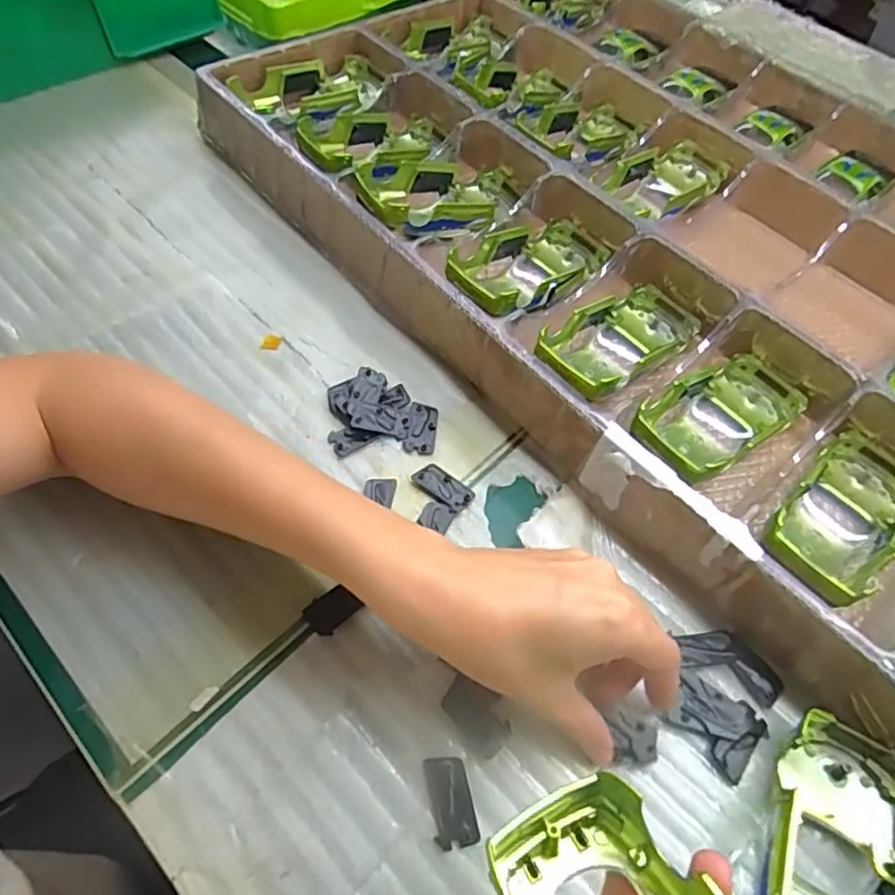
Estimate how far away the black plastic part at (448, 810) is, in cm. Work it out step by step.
Endpoints: (443, 756), (459, 849)
Physical size ~ 4.0 cm
Size in the image = sqrt((459 - 443)**2 + (849 - 756)**2) = 94 px
Focal length ~ 610 px
Distance from the camera = focal length * physical size / size in the image = 610 * 4.0 / 94 = 26.0 cm
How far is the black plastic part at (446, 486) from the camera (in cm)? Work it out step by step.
Endpoints: (417, 471), (468, 505)
Physical size ~ 3.5 cm
Size in the image = sqrt((468 - 417)**2 + (505 - 471)**2) = 61 px
Distance from the camera = focal length * physical size / size in the image = 610 * 3.5 / 61 = 35.0 cm
